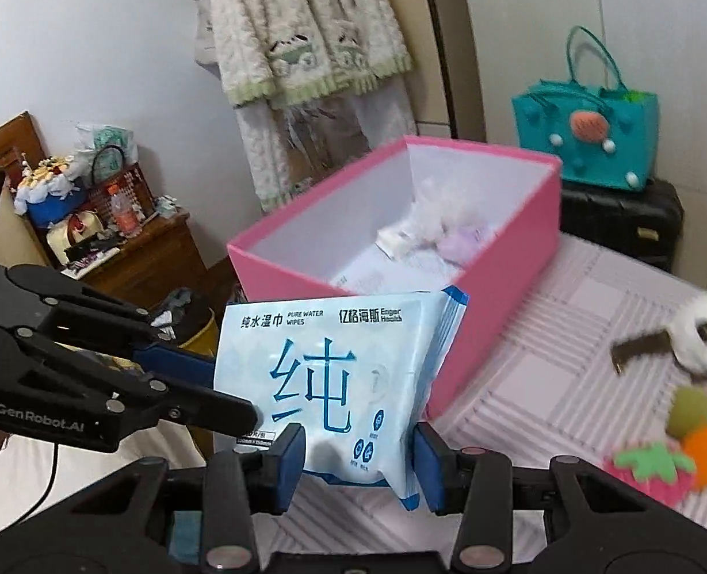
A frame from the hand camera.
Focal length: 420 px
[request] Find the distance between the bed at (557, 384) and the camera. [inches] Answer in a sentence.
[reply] From the look of it, the bed at (557, 384) is 12.2 in from the camera.
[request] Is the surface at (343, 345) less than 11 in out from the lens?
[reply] yep
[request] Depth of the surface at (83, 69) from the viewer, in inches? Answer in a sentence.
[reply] The distance from the camera to the surface at (83, 69) comes out to 45.1 in.
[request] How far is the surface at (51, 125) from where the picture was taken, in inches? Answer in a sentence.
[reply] Looking through the camera, the surface at (51, 125) is about 45.2 in away.
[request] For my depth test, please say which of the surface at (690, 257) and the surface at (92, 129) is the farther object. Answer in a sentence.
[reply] Between the surface at (690, 257) and the surface at (92, 129), the greater distance from the camera belongs to the surface at (92, 129).
